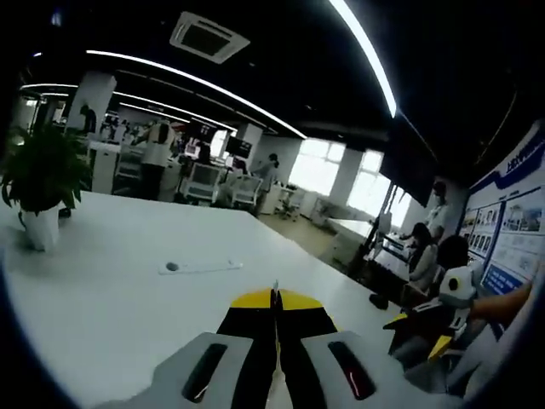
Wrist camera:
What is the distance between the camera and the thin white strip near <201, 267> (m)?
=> 0.51 m or so.
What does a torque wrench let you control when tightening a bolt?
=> How much torque is applied
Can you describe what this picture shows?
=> A gripper with black and yellow fingers is held over a white table in a busy open office, with a potted plant on the left and people, desks and windows in the background.
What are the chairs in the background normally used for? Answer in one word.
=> Sitting
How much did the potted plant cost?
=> I can't tell the plant's price from the photo.
